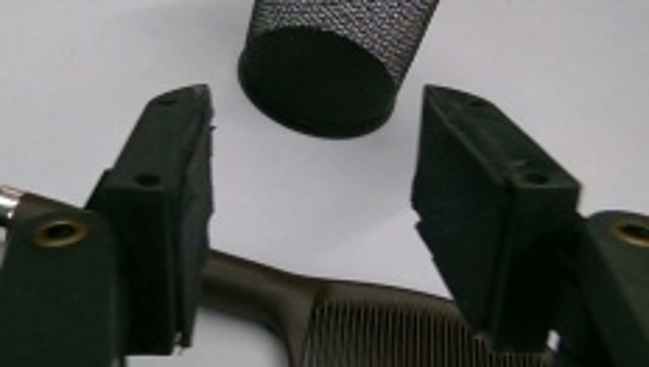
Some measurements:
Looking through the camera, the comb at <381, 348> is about 213 mm away.
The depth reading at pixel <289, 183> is 261 mm.
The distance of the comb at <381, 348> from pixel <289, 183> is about 82 mm.
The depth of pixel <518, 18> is 423 mm.
